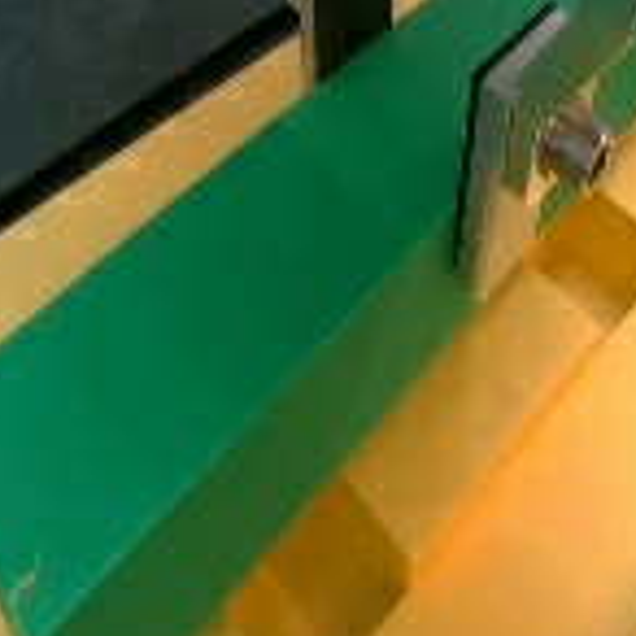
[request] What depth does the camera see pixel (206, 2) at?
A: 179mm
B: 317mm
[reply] B: 317mm
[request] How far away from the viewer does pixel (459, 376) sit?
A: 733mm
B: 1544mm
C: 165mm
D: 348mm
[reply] C: 165mm
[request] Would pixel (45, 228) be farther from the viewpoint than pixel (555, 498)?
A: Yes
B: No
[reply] A: Yes
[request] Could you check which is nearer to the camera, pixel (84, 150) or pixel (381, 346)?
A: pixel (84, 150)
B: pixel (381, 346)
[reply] B: pixel (381, 346)
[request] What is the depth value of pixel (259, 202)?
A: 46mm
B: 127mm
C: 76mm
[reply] B: 127mm
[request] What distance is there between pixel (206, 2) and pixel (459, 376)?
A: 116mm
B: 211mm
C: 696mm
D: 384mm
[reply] B: 211mm
